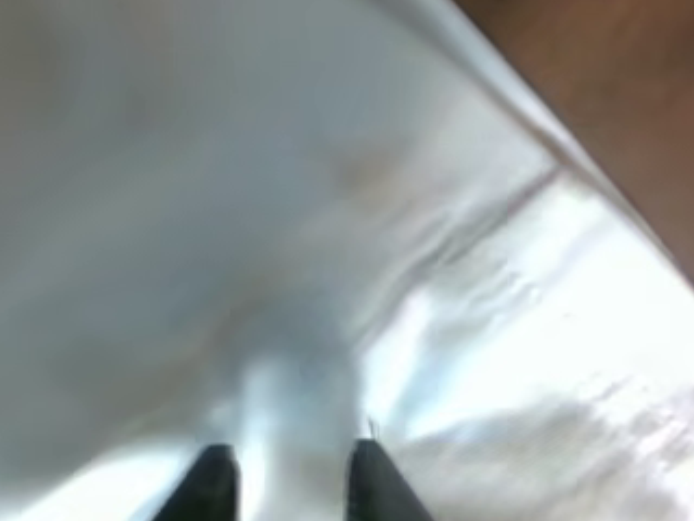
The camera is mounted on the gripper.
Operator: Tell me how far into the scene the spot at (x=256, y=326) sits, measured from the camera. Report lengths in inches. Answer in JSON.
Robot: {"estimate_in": 4.0}
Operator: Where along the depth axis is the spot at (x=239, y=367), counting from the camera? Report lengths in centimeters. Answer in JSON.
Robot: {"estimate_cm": 10.5}
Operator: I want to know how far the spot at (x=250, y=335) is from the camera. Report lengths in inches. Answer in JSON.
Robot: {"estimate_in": 4.0}
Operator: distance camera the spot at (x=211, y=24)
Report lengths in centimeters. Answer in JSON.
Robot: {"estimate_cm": 8.4}
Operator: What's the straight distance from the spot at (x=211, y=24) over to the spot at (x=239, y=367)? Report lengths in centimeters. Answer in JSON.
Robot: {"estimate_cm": 4.9}
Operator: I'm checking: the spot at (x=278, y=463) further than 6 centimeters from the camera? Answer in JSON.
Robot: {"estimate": true}
